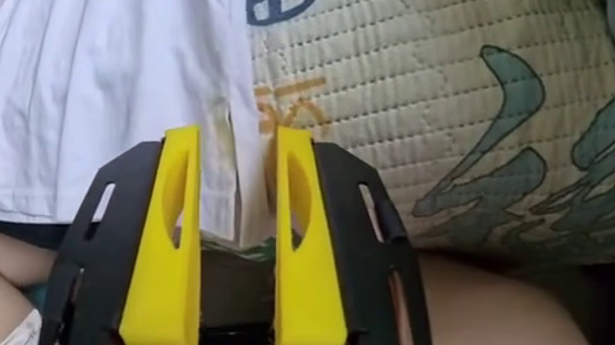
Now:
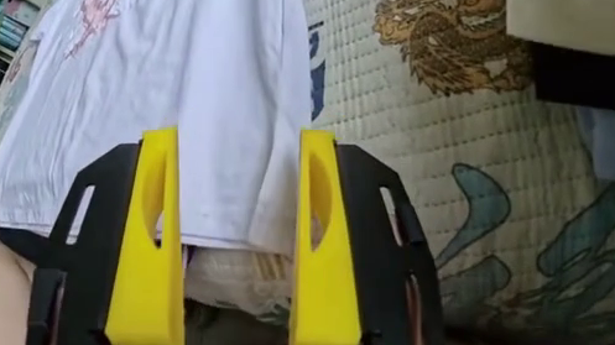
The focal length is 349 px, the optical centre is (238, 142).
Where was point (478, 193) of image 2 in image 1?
[511, 77]
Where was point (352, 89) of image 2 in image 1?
out of view
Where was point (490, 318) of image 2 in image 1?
[508, 230]
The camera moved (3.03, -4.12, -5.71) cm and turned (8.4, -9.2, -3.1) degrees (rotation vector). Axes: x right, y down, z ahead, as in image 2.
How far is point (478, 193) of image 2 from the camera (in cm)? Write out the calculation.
In image 1: (511, 77)
Lens distortion: too large to triangulate
Estimated depth: about 20.7 cm
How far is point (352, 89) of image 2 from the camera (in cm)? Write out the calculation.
In image 1: out of view, so can't triangulate
Estimated depth: about 29.3 cm
